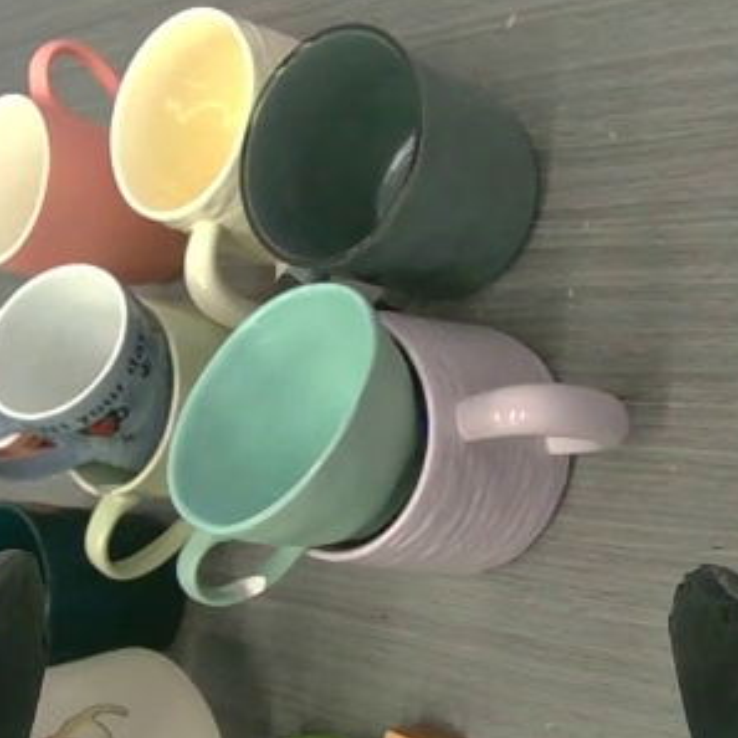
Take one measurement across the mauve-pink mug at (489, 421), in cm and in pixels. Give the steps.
Real span ~ 9.2 cm
Endpoints: (446, 572), (514, 338)
Span in pixels = sqrt((514 - 446)**2 + (572 - 338)**2) = 244 px
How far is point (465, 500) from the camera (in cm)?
37.8
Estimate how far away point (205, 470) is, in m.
0.375
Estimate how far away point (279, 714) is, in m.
0.509
